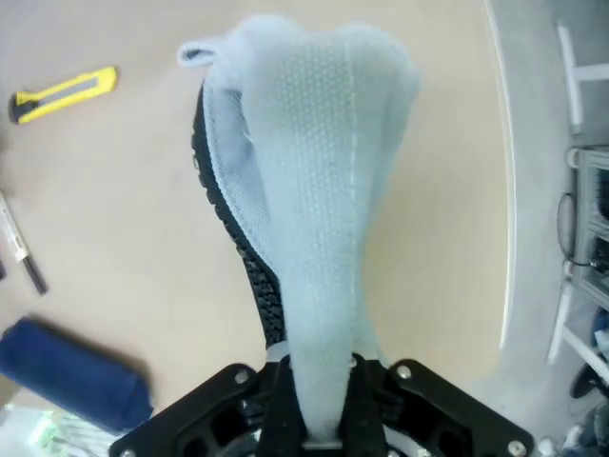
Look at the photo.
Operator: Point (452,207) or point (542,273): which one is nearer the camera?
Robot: point (452,207)
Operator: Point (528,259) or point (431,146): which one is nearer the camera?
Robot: point (431,146)
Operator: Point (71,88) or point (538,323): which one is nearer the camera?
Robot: point (71,88)
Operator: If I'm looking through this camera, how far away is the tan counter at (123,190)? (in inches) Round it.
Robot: Maybe 11 inches.
